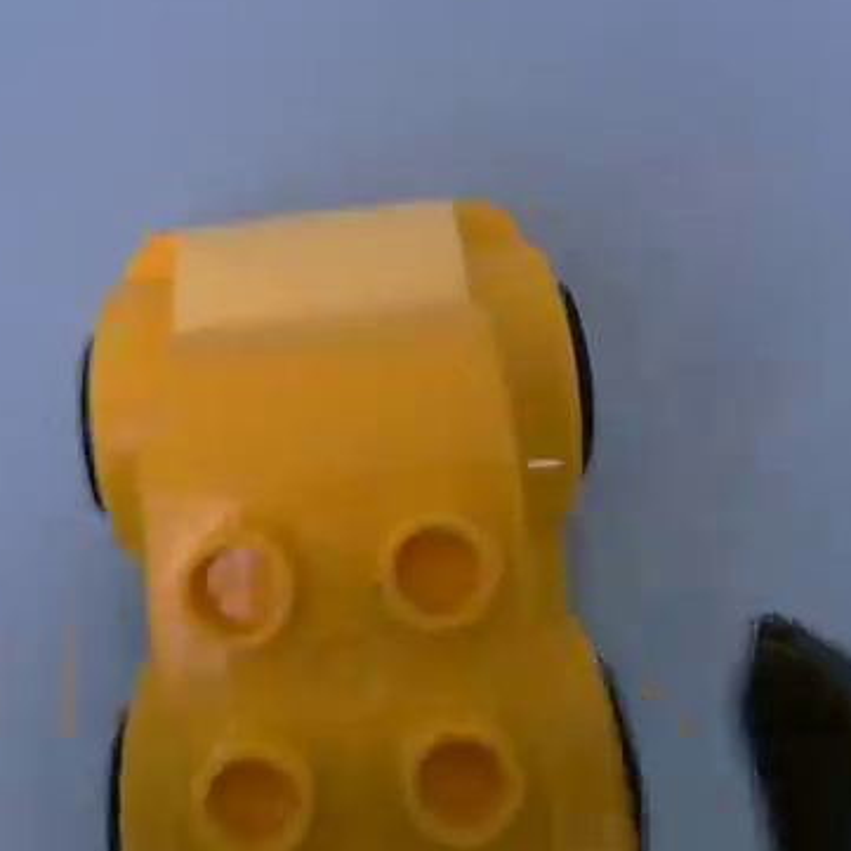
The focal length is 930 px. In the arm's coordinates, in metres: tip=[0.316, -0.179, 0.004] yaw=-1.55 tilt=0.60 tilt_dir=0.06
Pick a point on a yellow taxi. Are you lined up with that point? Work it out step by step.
Yellow taxi: pixel (326, 444)
Spot straight below the gripper: (348, 672)
Error right in the image ≈ -0.002 m
Error up in the image ≈ 0.023 m
Image right, in the arm's axes = (cos(yaw), sin(yaw)) = (cos(-1.55), sin(-1.55)) = (0.021, -1.000)
Image up, in the arm's axes = (-sin(yaw), cos(yaw)) = (1.000, 0.021)
Move = error right * image right + error up * image up = -0.002 * (0.021, -1.000) + 0.023 * (1.000, 0.021) = (0.023, 0.002) m
Goal = tip + move = (0.316, -0.179) + (0.023, 0.002) = (0.339, -0.177) m
Length of the move = sqrt(0.023^2 + 0.002^2) = 0.023 m
Lined up (within 0.02 m)? 0.023 >= 0.02, so no
